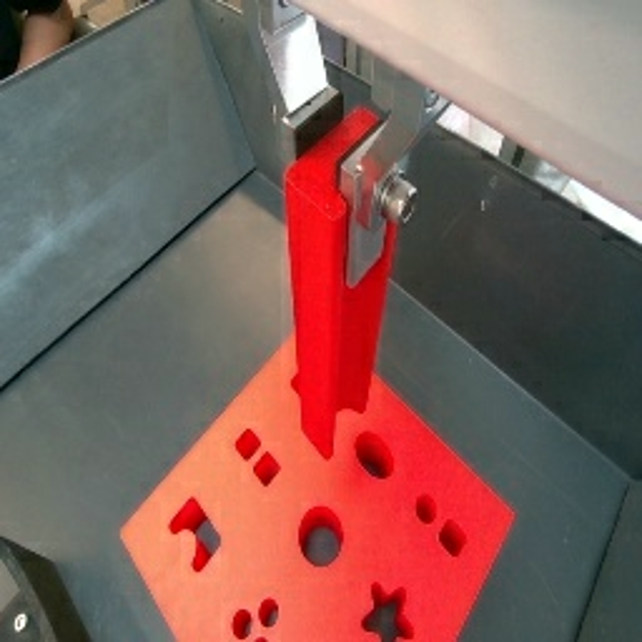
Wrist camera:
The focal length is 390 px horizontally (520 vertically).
Estimate the real-world distance between the pole at column 332, row 327 and the surface at column 512, row 221.
About 284 millimeters
Is the pole at column 332, row 327 or is the surface at column 66, row 427 the farther one from the camera?
The surface at column 66, row 427
Tell me the distance from the viewpoint to the surface at column 53, row 615.
About 295 millimeters
What is the depth value of the surface at column 216, row 204?
About 557 millimeters
What's the camera depth reading for the surface at column 384, row 374?
About 430 millimeters
Let me know the depth of the surface at column 512, row 221.
About 363 millimeters
Under 200 millimeters from the camera, the surface at column 457, row 535? Return a boolean.
False
Is the surface at column 267, row 279 nearer than 1000 millimeters to the camera or not? Return a boolean.
True
